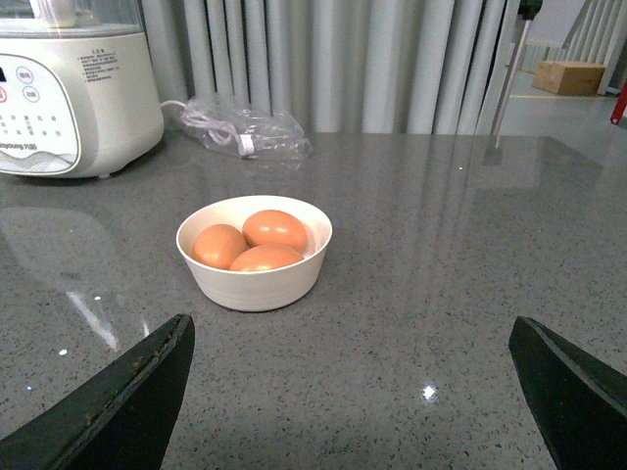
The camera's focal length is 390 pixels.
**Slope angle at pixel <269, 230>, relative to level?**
Roughly 35 degrees

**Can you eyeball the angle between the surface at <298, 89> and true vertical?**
Roughly 2 degrees

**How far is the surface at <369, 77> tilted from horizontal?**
Roughly 87 degrees

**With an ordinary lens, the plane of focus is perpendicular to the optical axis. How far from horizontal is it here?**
Roughly 60 degrees

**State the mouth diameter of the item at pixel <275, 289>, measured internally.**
Roughly 113 mm

